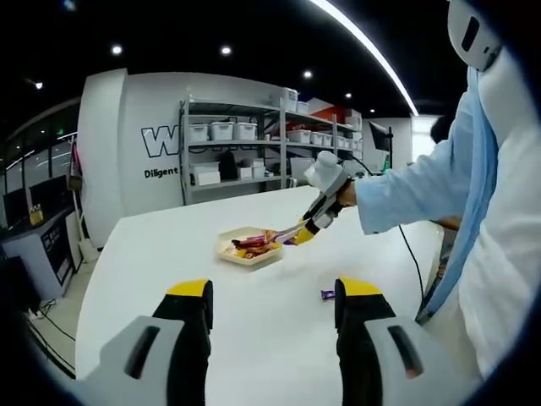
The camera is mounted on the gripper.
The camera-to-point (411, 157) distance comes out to 4091 millimetres.
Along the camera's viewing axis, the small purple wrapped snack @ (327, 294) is 330 millimetres out.
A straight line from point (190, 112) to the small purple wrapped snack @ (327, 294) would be 2843 millimetres long.
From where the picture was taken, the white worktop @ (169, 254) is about 487 millimetres away.
